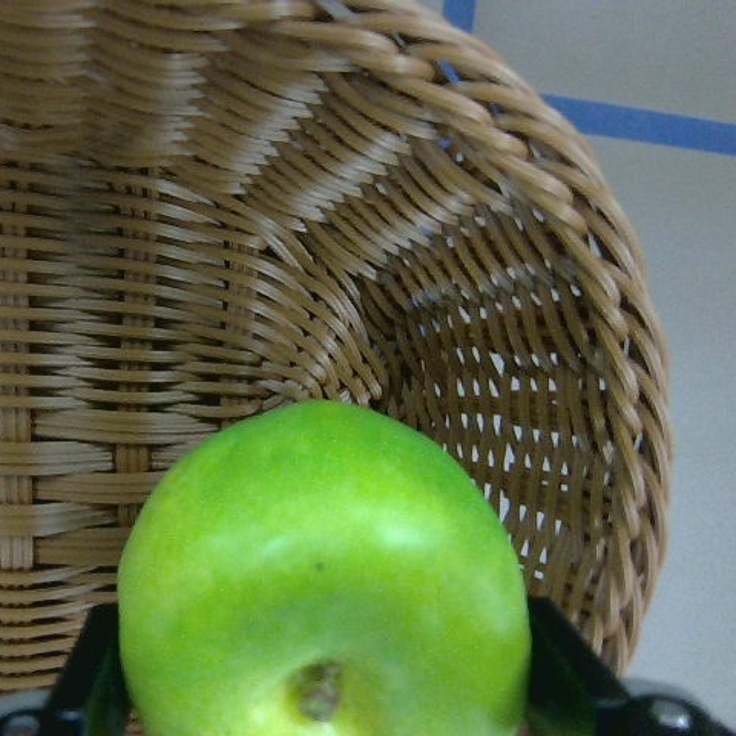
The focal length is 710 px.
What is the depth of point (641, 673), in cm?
28.1
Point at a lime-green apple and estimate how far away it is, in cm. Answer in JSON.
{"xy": [321, 581], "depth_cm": 11.7}
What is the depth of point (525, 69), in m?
0.21
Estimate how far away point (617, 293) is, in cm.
16.1
